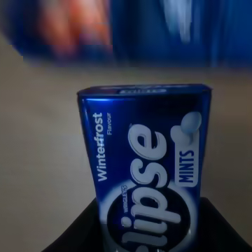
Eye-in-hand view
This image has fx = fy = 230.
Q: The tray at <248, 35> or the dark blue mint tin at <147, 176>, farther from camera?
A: The tray
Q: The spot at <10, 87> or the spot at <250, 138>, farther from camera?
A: The spot at <10, 87>
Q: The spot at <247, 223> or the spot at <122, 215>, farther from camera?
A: The spot at <247, 223>
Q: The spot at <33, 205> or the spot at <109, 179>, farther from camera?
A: The spot at <33, 205>
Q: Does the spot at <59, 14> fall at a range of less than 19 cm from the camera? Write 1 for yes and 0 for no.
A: 0
